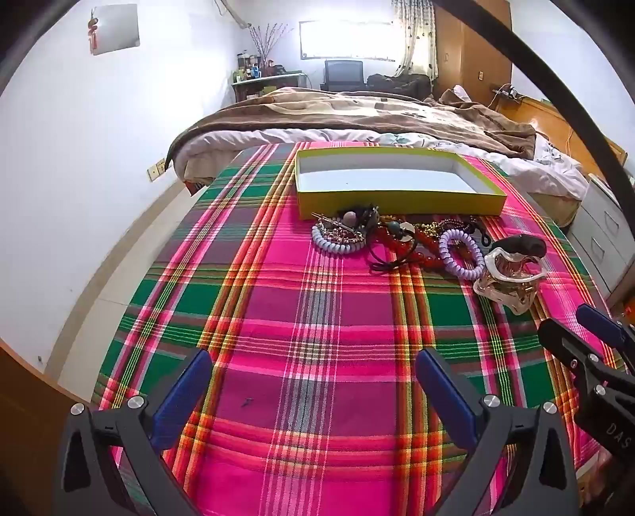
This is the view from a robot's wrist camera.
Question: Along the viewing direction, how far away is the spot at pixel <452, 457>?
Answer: 0.100 metres.

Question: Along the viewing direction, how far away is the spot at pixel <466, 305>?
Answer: 0.175 metres.

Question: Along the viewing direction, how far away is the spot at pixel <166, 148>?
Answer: 1.285 metres.

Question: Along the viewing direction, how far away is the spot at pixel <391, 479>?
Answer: 0.097 metres.

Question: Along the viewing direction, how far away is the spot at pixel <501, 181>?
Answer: 0.350 metres.

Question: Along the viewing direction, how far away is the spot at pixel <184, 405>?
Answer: 0.075 metres.

